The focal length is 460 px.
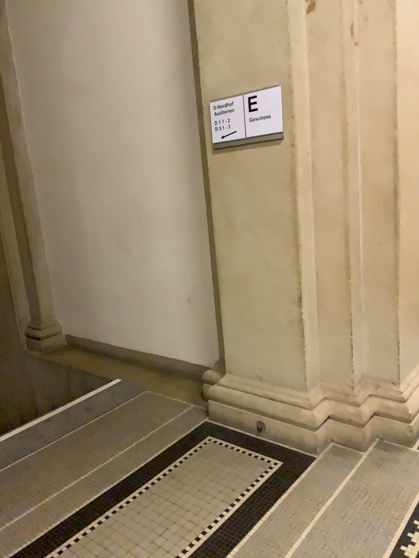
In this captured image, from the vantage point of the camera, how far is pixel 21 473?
7.96 ft

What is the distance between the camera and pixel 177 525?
1960mm

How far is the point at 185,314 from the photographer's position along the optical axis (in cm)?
335

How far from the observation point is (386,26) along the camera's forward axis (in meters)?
2.16

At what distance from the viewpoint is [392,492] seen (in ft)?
6.66

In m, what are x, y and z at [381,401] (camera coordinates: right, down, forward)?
(0.91, 0.67, 2.43)

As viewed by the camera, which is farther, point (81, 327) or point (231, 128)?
point (81, 327)

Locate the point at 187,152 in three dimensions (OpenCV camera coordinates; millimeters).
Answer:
(-136, -786, 3023)

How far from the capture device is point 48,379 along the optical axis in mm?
4332

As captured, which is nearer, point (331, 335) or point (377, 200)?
point (377, 200)

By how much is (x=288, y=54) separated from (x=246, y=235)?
34.9 inches

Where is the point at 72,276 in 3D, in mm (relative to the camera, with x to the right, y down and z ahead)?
(-1226, 36, 4160)

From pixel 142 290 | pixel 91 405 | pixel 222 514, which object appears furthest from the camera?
pixel 142 290

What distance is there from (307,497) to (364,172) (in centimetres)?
153

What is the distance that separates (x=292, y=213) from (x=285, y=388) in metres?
0.95

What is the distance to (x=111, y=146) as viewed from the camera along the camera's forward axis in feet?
11.4

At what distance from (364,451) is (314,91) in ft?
5.79

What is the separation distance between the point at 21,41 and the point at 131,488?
3583mm

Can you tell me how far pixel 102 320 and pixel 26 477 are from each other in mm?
1747

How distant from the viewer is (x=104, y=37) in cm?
327

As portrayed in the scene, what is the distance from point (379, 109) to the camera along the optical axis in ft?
7.20

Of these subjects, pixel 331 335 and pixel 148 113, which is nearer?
pixel 331 335

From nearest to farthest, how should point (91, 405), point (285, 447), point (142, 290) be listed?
point (285, 447), point (91, 405), point (142, 290)
